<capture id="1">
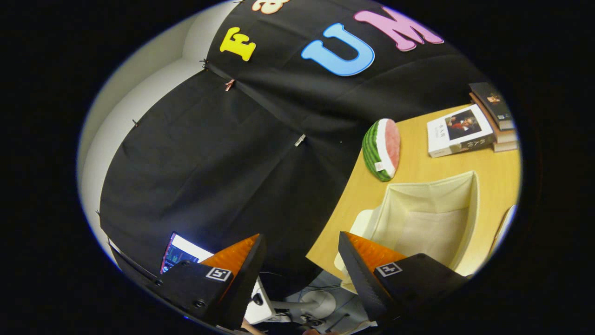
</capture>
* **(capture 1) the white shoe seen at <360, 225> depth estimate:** 48.5cm.
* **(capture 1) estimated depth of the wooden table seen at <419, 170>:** 40.5cm.
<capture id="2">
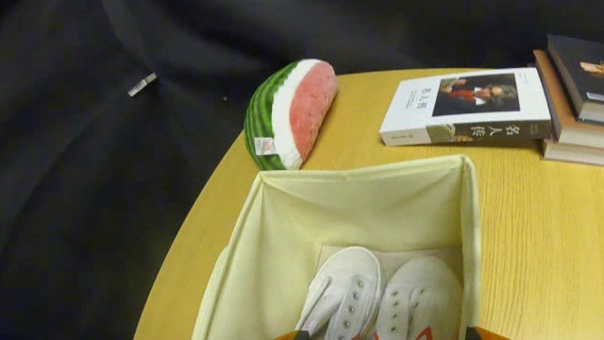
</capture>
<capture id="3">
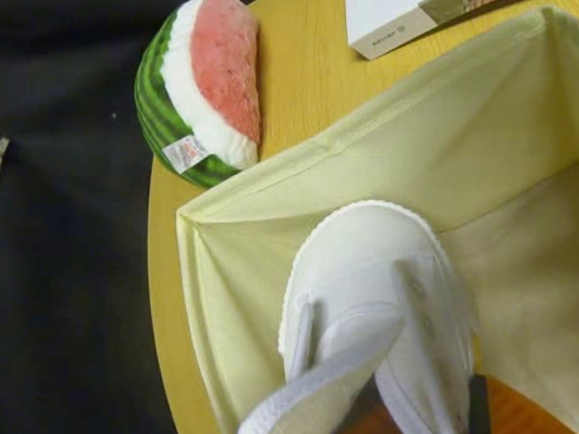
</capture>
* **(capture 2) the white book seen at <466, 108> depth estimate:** 40.3cm.
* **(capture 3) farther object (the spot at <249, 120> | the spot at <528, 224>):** The spot at <249, 120>.
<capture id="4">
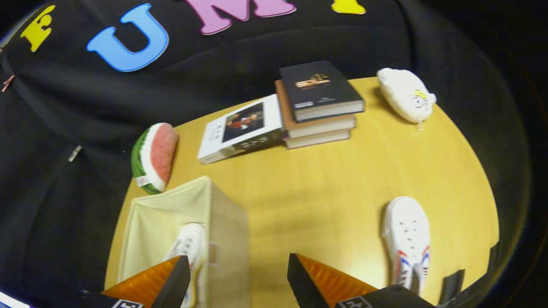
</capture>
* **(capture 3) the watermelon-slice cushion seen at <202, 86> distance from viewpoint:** 38.5cm.
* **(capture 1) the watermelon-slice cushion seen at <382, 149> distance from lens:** 46.7cm.
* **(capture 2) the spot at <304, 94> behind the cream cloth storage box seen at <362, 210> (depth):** 25.6cm.
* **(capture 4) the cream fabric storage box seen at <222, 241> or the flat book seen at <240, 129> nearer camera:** The cream fabric storage box.
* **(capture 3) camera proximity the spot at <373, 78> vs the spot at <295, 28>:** The spot at <373, 78>.
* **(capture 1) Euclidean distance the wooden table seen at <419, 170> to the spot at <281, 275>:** 117.3cm.
